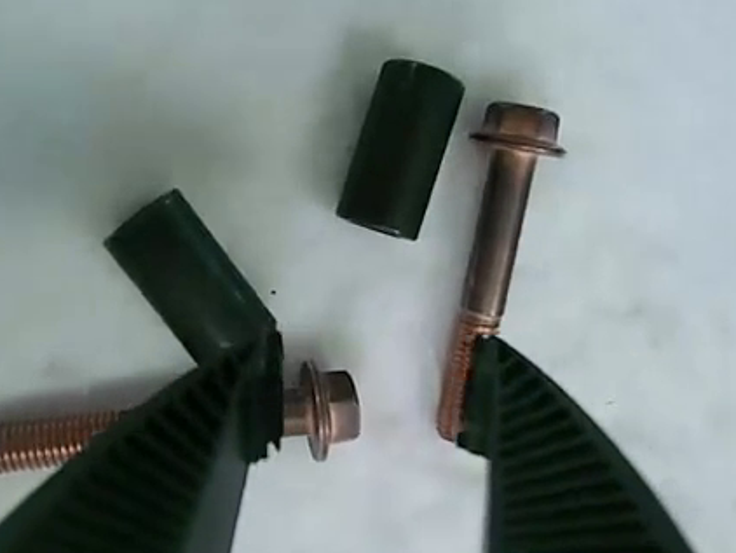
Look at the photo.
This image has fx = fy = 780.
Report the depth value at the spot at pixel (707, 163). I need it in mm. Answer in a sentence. Along the camera's viewing axis, the spot at pixel (707, 163) is 192 mm out.
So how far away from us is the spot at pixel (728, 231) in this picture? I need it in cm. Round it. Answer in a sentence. The distance from the camera to the spot at pixel (728, 231) is 20 cm.
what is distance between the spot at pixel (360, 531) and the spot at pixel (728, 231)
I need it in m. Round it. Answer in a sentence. The direct distance between the spot at pixel (360, 531) and the spot at pixel (728, 231) works out to 0.11 m.
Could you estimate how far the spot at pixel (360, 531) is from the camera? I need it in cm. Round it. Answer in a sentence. The spot at pixel (360, 531) sits 18 cm from the camera.
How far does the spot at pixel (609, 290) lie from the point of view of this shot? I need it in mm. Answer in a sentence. Looking through the camera, the spot at pixel (609, 290) is about 189 mm away.
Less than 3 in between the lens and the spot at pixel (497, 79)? No
